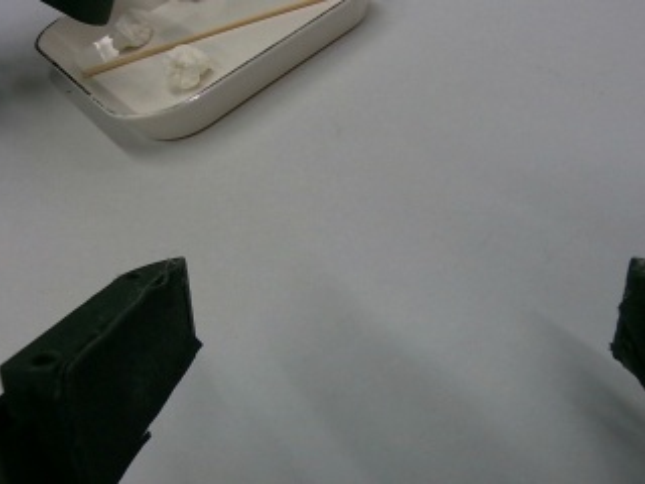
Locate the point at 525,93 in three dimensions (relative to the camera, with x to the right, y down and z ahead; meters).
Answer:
(0.080, -0.059, 0.166)

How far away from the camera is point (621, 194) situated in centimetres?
12.9

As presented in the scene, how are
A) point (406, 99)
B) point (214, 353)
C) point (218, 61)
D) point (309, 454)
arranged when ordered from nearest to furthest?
point (309, 454) < point (214, 353) < point (406, 99) < point (218, 61)

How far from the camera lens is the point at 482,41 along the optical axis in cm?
19.3

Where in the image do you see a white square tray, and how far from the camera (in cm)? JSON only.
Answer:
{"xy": [269, 61], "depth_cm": 19.5}

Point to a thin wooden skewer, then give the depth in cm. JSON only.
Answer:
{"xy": [208, 35], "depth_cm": 24.8}

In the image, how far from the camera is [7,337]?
15.2cm

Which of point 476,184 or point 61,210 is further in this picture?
point 61,210

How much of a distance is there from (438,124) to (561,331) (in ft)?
0.302

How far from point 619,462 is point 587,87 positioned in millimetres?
135

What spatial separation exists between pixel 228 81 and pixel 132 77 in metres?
0.082

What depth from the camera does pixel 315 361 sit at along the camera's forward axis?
0.121 metres

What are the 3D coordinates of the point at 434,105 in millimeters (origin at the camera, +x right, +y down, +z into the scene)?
(46, -55, 174)

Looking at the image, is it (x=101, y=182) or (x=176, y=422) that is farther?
(x=101, y=182)

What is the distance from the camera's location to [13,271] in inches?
6.76

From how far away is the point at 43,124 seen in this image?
23.3 cm

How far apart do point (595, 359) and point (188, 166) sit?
16.0cm

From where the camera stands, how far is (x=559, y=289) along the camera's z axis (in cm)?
11.6

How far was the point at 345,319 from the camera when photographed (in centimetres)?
12.6
